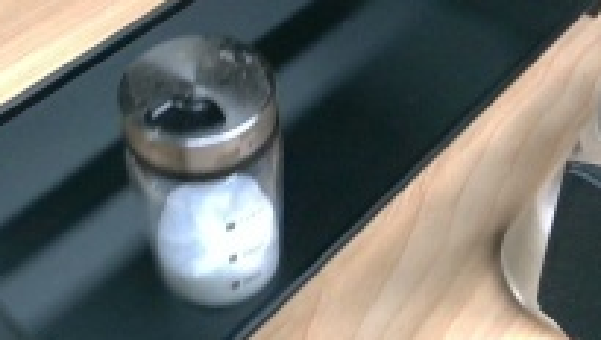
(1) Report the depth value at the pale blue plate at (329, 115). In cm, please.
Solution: Not in this picture
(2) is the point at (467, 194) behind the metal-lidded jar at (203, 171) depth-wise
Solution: Yes
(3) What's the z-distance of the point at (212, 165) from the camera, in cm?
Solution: 21.0
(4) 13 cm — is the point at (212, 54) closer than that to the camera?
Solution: No
